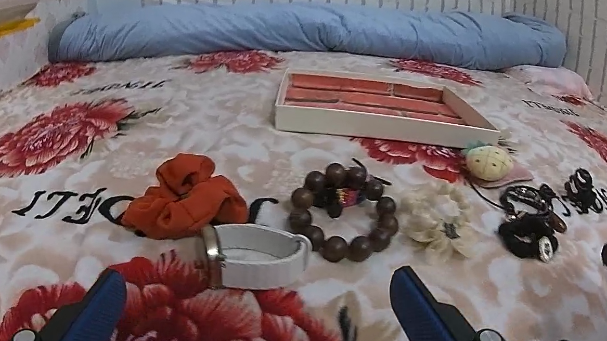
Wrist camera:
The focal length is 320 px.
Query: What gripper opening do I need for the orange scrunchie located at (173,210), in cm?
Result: 9.2 centimetres
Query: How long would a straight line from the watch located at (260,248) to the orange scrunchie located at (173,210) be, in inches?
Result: 2.8 inches
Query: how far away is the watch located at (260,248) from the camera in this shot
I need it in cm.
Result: 24.2 centimetres
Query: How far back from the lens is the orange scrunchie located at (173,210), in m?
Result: 0.237 metres
